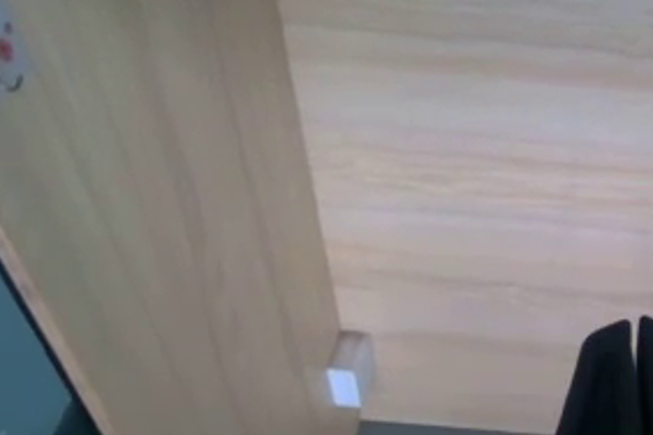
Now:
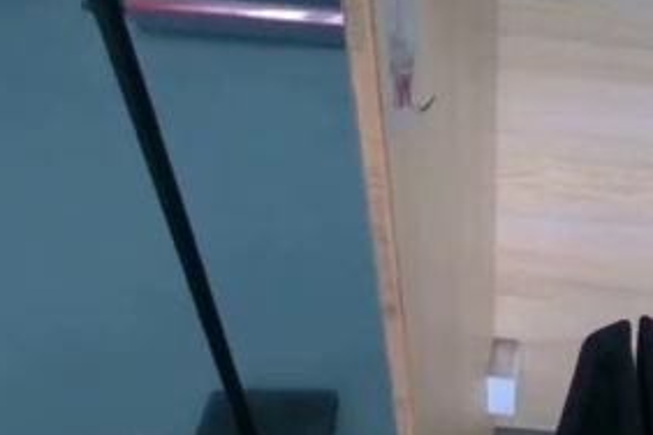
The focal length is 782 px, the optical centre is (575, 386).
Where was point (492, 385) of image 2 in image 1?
[333, 377]
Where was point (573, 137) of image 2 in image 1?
[376, 127]
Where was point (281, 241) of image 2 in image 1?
hidden
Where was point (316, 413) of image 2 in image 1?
hidden
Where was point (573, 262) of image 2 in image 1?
[401, 253]
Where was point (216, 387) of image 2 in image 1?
hidden
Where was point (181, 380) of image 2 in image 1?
[53, 377]
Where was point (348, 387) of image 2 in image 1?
hidden
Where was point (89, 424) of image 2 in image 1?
out of view
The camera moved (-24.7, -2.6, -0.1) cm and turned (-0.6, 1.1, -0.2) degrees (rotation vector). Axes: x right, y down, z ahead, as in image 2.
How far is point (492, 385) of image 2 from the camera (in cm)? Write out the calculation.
In image 1: (333, 377)
Lens distortion: small
Corrected for the turn = (333, 377) rotated by (0.6, -1.1, 0.2) degrees = (316, 368)
Disparity in x = 316 − 492 = -176 px
Pixels from centre = 316 − 575 = -259 px
Depth = (focal length × move right − pixels from centre × move ahead) / disparity = (782 × (-24.7) − (-259) × (-0.1)) / (-176) = (-19315.4 − 25.9) / (-176) = -19341.3 / (-176) = 109.9 cm
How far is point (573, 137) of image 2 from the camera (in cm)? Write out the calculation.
In image 1: (376, 127)
Lens distortion: small
Corrected for the turn = (376, 127) rotated by (0.6, -1.1, 0.2) degrees = (360, 116)
Disparity in x = 360 − 573 = -213 px
Pixels from centre = 360 − 575 = -215 px
Depth = (focal length × move right − pixels from centre × move ahead) / disparity = (782 × (-24.7) − (-215) × (-0.1)) / (-213) = (-19315.4 − 21.5) / (-213) = -19336.9 / (-213) = 90.8 cm
